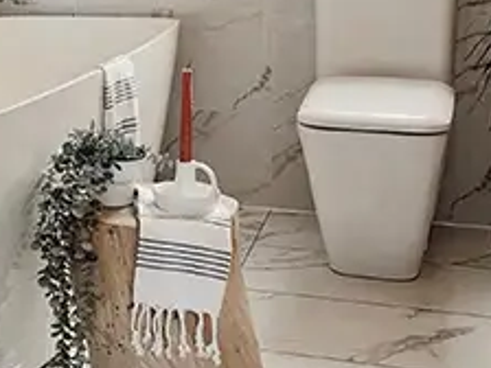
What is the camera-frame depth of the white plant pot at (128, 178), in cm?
203.3
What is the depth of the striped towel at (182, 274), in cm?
189.2
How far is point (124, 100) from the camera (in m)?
2.606
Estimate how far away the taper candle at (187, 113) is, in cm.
196.8
